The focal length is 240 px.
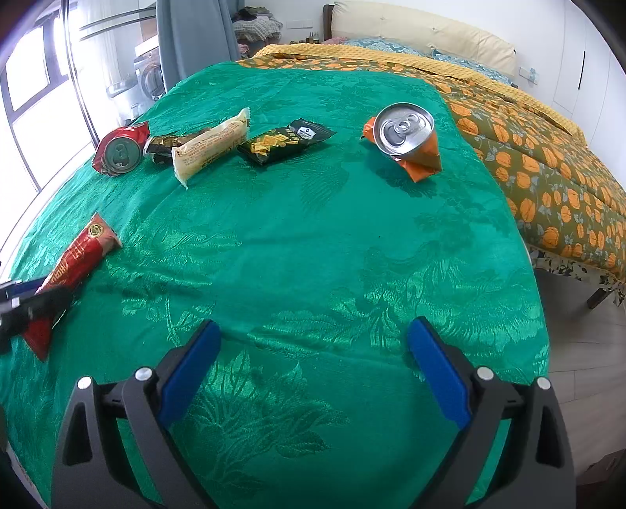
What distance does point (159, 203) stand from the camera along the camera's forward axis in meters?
0.177

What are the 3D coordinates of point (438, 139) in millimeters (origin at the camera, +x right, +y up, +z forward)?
(157, 145, 249)

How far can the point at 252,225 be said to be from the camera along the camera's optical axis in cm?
15.5

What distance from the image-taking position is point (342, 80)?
16.15 inches

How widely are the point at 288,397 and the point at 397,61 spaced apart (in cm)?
112.4

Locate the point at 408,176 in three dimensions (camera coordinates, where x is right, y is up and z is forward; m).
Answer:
(0.083, 0.068, 0.192)

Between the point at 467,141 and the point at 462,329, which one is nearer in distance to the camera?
the point at 462,329

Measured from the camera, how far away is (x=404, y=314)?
112 mm

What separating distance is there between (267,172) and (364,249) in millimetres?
112

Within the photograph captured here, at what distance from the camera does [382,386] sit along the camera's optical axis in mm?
91

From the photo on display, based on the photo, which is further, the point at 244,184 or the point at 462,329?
the point at 244,184

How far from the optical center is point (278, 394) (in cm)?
9.0

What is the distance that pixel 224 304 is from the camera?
0.117 m

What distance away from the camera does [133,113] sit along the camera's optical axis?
180.2cm

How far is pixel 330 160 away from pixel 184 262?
0.488 feet

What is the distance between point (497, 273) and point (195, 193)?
0.233 metres

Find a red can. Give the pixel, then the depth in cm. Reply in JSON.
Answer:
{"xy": [119, 151], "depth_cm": 20.6}

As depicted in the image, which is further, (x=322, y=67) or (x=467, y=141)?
(x=322, y=67)
